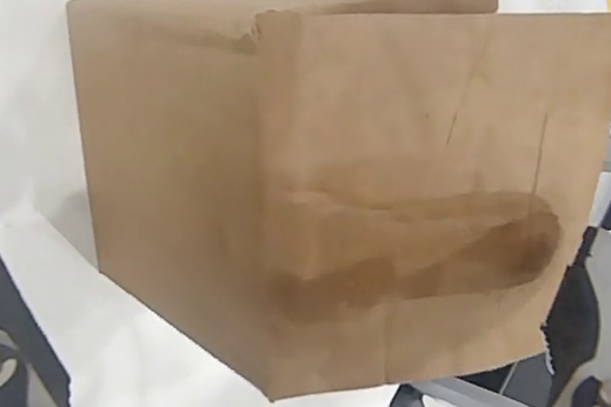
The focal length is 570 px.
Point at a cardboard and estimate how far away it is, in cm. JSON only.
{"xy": [350, 182], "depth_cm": 10.3}
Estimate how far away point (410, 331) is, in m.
0.12
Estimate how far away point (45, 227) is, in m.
0.16
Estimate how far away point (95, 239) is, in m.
0.17
